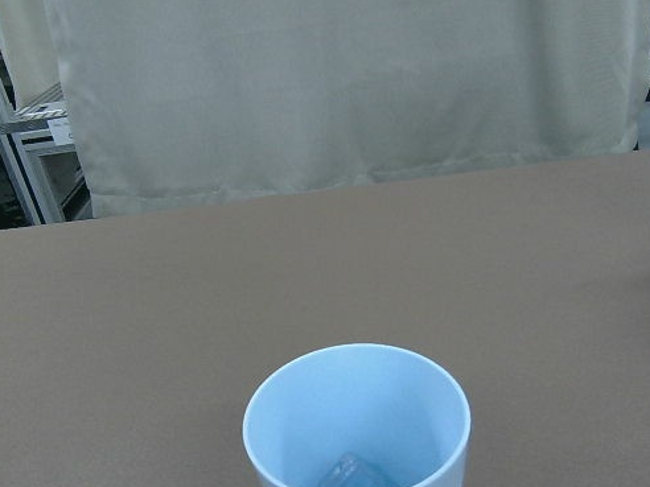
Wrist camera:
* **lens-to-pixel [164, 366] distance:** 38.1 cm
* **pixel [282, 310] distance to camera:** 42.0 cm
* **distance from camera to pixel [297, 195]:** 59.2 cm
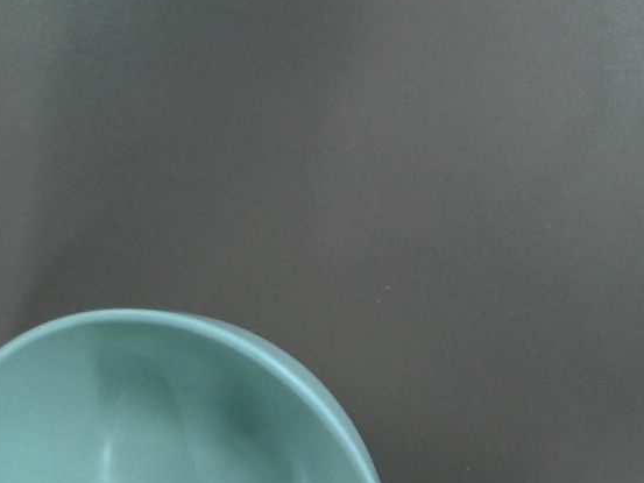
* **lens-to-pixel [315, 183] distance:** 20.5 cm
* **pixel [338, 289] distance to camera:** 19.8 cm
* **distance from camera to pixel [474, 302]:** 18.8 cm
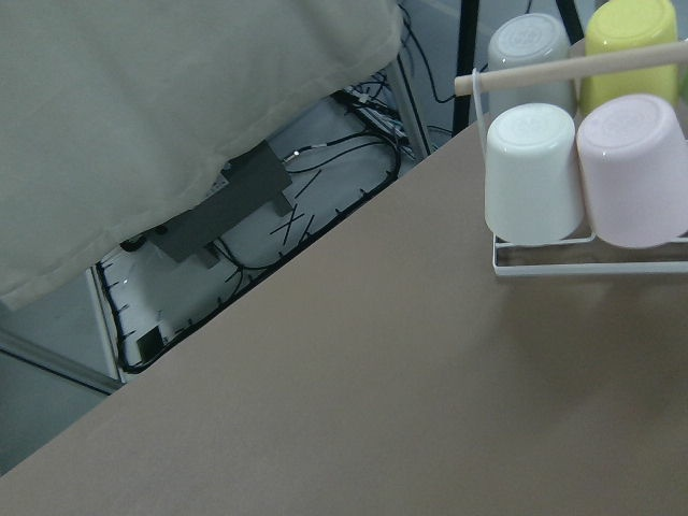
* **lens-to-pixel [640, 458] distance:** 35.8 cm
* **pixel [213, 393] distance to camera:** 51.6 cm
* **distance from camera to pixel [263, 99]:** 106.7 cm
